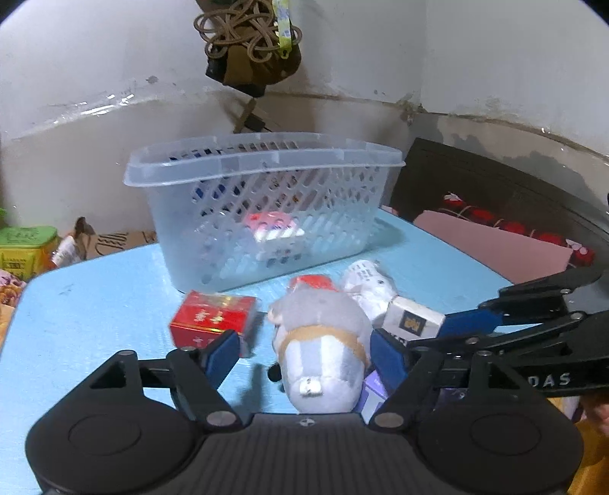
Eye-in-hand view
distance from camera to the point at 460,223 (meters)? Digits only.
0.864
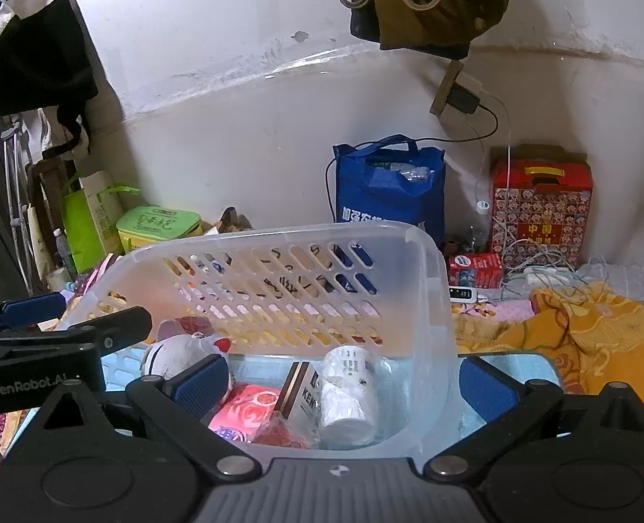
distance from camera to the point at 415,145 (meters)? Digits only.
0.805
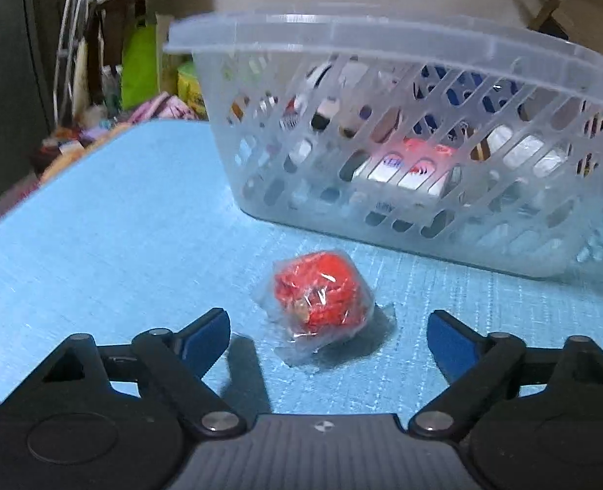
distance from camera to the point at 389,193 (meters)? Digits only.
0.189
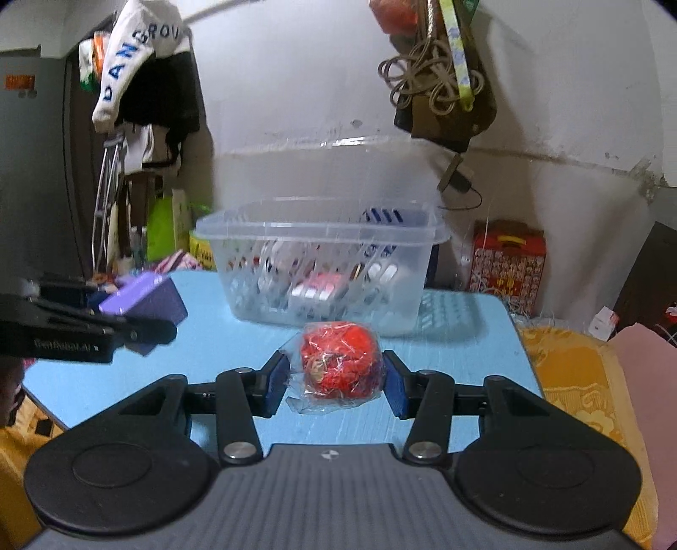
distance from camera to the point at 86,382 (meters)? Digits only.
0.259
